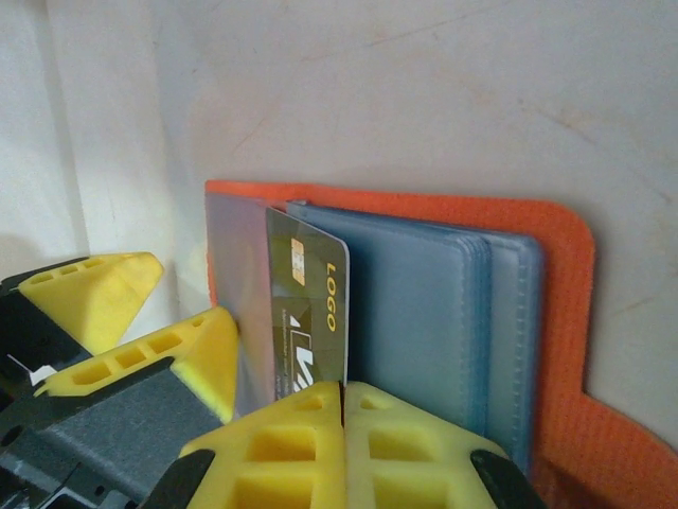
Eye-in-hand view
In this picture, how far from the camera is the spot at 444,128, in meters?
0.078 m
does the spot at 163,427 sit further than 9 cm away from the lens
Yes
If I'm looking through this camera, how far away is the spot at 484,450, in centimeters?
6.4 cm
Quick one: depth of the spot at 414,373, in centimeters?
8.7 cm
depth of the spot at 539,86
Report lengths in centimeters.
6.3 cm
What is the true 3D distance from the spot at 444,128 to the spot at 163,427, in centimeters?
12.1 cm
